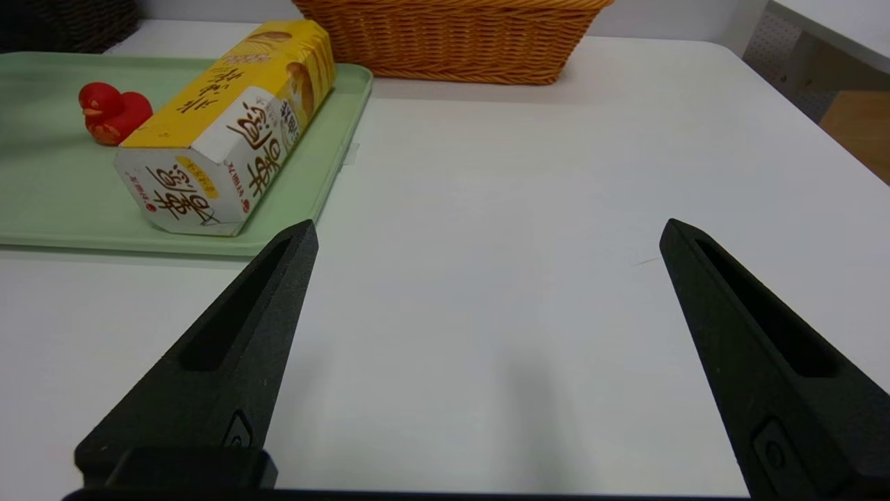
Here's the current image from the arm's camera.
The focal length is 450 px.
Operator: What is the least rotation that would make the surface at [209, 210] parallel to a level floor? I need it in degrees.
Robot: 84°.
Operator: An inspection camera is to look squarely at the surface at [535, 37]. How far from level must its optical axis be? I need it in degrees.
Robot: 19°.
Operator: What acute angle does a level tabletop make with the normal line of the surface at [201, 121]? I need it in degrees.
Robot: 89°.
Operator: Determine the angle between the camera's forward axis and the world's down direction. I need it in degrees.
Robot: 47°.
